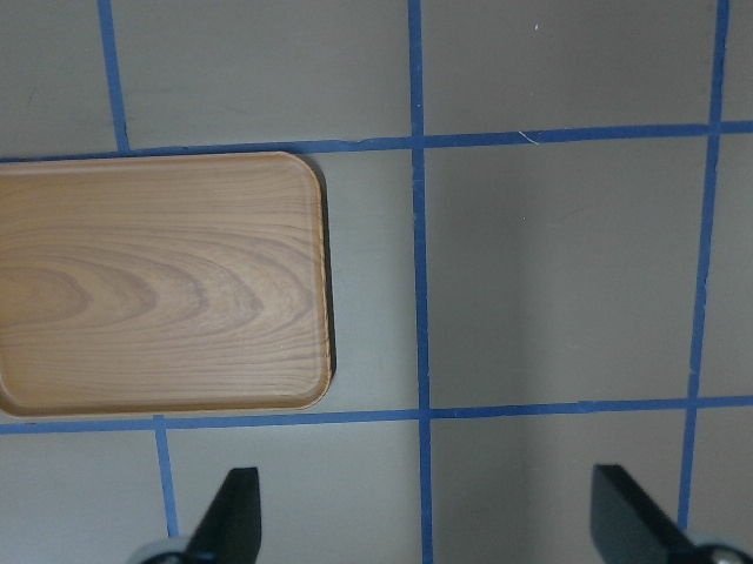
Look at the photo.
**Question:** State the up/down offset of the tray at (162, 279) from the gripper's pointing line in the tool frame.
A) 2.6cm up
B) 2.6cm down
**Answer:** A

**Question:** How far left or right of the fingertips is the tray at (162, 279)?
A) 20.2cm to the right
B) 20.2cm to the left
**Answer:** B

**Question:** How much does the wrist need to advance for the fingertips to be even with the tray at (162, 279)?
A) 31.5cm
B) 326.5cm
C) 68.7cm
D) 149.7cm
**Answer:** A

